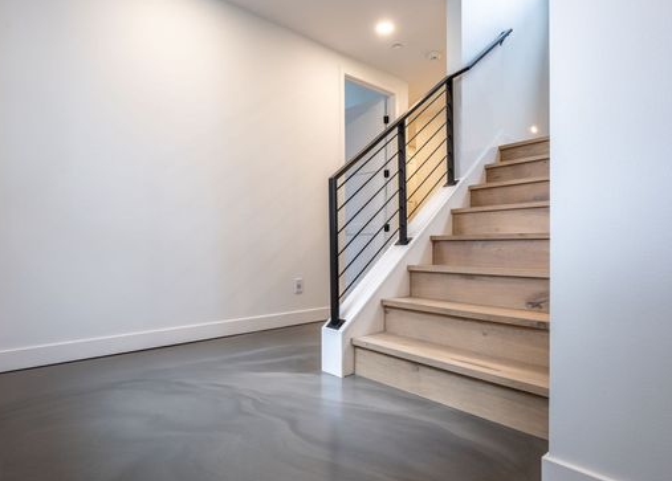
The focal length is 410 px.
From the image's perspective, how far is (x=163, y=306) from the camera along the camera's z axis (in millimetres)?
2623

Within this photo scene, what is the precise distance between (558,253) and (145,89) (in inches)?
99.2

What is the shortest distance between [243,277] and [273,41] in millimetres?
1893

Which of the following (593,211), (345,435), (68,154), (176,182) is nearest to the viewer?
(593,211)

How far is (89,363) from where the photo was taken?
87.9 inches

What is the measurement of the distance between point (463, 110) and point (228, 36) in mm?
1794

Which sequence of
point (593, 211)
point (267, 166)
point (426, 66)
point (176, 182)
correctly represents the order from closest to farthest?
1. point (593, 211)
2. point (176, 182)
3. point (267, 166)
4. point (426, 66)

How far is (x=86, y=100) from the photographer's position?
2.32 m

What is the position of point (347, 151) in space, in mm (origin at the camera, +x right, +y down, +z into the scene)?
(148, -1106, 5027)

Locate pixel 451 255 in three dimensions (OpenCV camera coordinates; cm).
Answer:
(65, 8, 230)

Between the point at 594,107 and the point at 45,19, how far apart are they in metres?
2.67

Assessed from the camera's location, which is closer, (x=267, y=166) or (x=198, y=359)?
(x=198, y=359)

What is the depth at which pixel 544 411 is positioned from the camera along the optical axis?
1394 millimetres

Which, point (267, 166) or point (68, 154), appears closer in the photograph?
point (68, 154)

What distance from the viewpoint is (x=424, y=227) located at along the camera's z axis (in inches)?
93.2

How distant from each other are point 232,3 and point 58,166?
1698mm

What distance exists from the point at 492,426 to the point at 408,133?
15.6 feet

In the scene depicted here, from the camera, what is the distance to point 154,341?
8.41 feet

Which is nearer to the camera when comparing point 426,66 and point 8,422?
point 8,422

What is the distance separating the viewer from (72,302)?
228 cm

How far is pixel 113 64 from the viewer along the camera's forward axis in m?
2.42

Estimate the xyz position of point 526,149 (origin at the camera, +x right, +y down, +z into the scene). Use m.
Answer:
(1.39, -0.67, 2.97)

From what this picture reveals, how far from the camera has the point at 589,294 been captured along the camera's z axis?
100 cm
